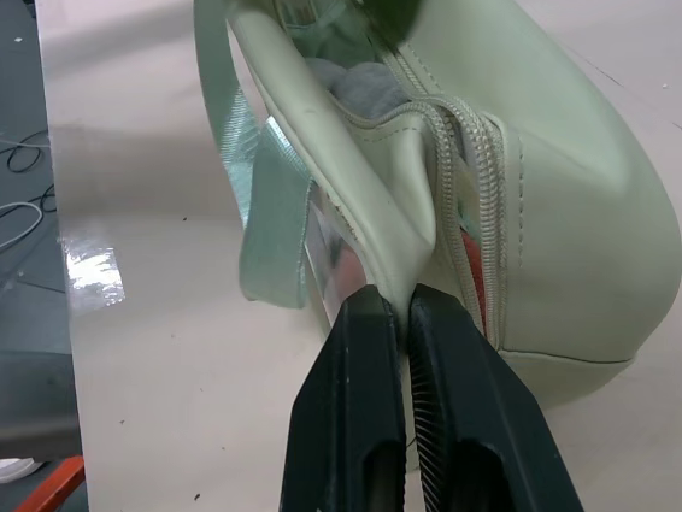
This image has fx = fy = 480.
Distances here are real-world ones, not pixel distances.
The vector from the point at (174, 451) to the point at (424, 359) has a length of 7.0 inches.
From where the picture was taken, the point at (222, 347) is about 9.3 inches away.
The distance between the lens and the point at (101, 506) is 7.9 inches.
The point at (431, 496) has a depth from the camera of 2.7 inches.
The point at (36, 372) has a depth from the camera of 17.0 inches.
